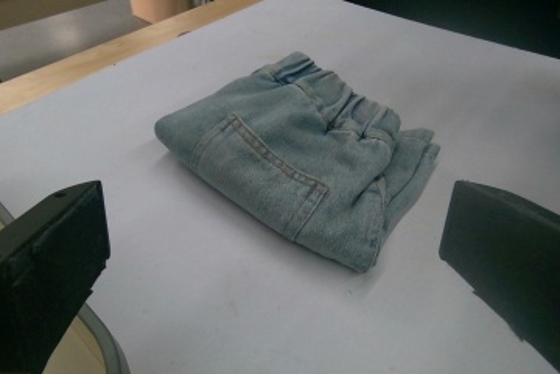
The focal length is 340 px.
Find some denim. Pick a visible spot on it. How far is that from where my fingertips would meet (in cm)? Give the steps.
Where the fingertips would meet: at (268, 193), depth ≈ 11.2 cm
Denim: at (296, 145), depth ≈ 26.3 cm
Ahead = object depth − fingertip depth = 26.3 − 11.2 = 15.1 cm
Right of the fingertips ≈ 3.5 cm
Down from the fingertips ≈ -3.4 cm
Distance = √(ahead² + right² + down²) = √(15.1² + 3.5² + (-3.4)²) = 15.9 cm
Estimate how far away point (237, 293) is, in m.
0.223
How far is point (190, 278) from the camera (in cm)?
23.0
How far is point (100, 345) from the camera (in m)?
0.115
